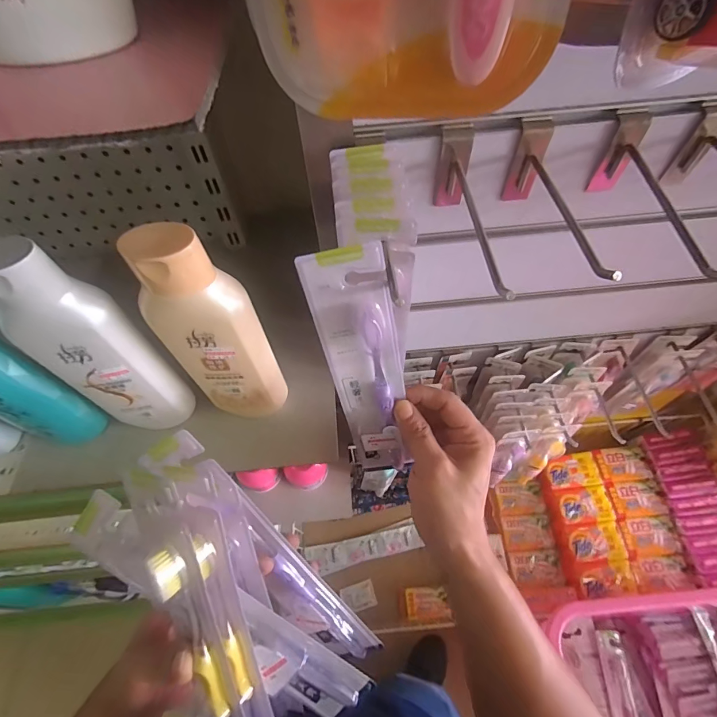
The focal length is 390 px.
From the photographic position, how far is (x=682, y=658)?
72.6 cm

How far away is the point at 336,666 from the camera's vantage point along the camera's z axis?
27.6 cm

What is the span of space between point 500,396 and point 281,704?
396 millimetres

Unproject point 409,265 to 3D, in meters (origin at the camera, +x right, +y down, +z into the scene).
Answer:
(0.037, -0.066, 0.277)

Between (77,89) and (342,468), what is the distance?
587mm

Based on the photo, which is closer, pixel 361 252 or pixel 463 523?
pixel 361 252

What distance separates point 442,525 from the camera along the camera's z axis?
282 mm

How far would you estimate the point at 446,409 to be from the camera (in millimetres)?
303

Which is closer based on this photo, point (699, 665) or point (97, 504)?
point (97, 504)

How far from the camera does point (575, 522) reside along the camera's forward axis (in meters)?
0.776

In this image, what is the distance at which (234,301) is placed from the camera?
0.885ft

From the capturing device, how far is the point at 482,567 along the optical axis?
11.09 inches

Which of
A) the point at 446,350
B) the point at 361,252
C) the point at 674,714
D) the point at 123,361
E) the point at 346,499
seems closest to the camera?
the point at 361,252

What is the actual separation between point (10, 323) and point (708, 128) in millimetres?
521

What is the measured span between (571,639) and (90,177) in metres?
1.147

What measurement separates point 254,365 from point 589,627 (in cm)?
90.9

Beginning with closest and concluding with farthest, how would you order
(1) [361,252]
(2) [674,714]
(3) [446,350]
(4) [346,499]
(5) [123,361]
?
(1) [361,252], (5) [123,361], (3) [446,350], (4) [346,499], (2) [674,714]

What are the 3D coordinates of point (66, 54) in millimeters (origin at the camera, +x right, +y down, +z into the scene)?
(-97, -101, 130)

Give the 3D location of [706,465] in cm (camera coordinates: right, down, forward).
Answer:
(71.3, 21.8, 79.5)

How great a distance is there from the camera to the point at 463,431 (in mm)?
300

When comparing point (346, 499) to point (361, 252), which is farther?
point (346, 499)

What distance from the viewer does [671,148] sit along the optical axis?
1.023 feet

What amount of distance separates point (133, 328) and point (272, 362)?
0.113 meters
